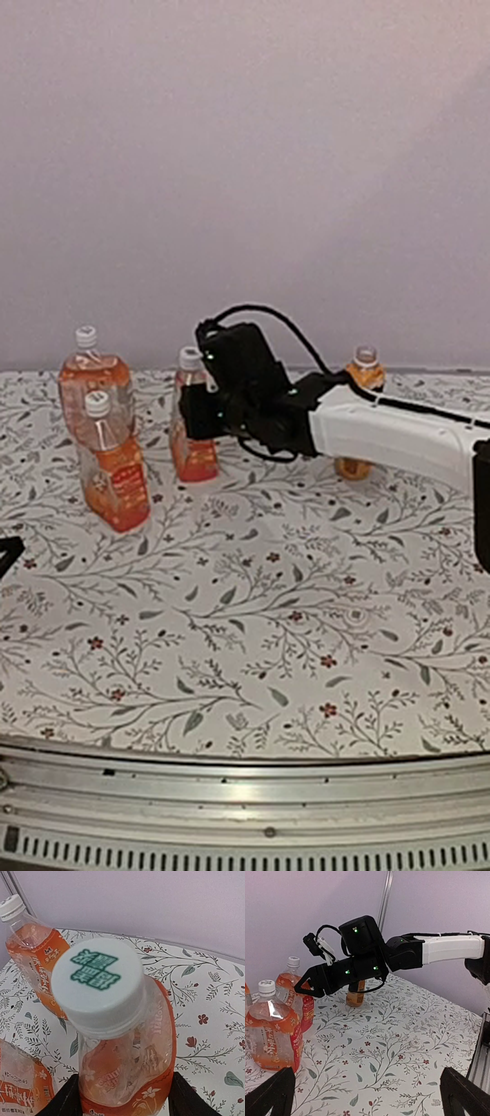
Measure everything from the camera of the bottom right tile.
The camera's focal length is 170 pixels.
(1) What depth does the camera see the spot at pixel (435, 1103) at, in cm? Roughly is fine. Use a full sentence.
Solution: In camera coordinates, the spot at pixel (435, 1103) has a depth of 31 centimetres.
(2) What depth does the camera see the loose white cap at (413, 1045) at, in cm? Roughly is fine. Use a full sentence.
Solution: In camera coordinates, the loose white cap at (413, 1045) has a depth of 47 centimetres.
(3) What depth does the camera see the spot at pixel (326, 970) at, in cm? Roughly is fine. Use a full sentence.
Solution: In camera coordinates, the spot at pixel (326, 970) has a depth of 35 centimetres.
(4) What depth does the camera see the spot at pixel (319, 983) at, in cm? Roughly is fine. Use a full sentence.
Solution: In camera coordinates, the spot at pixel (319, 983) has a depth of 35 centimetres.
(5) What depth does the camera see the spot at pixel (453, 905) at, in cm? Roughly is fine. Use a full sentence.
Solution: In camera coordinates, the spot at pixel (453, 905) has a depth of 72 centimetres.
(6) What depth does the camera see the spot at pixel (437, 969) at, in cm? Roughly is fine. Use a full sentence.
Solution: In camera coordinates, the spot at pixel (437, 969) has a depth of 88 centimetres.
